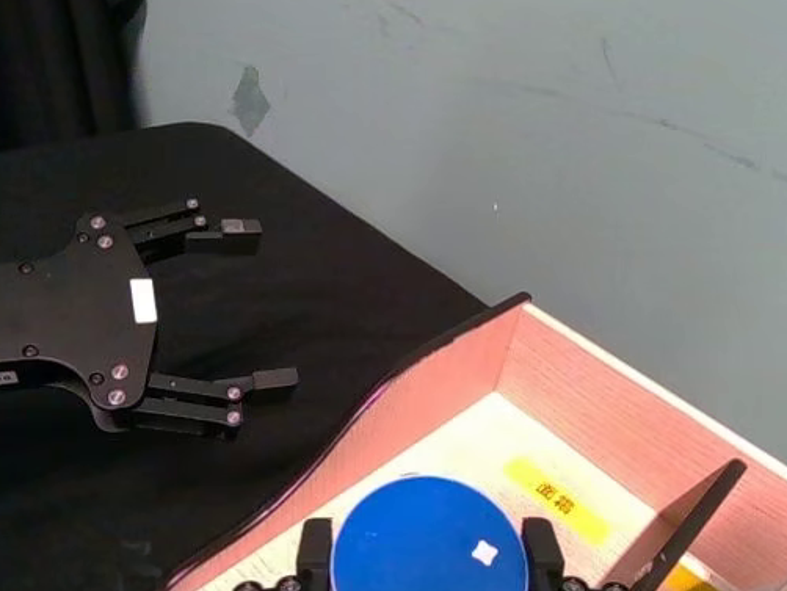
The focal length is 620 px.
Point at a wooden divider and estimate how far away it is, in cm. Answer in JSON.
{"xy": [693, 514], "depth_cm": 20.4}
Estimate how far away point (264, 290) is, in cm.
48.5
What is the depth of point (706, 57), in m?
0.329
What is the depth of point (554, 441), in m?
0.285
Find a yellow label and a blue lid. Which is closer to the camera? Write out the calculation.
Yellow label: pixel (549, 493), depth: about 26.3 cm
Blue lid: pixel (430, 566), depth: about 14.9 cm
Comparison: 14.9 < 26.3
Answer: blue lid
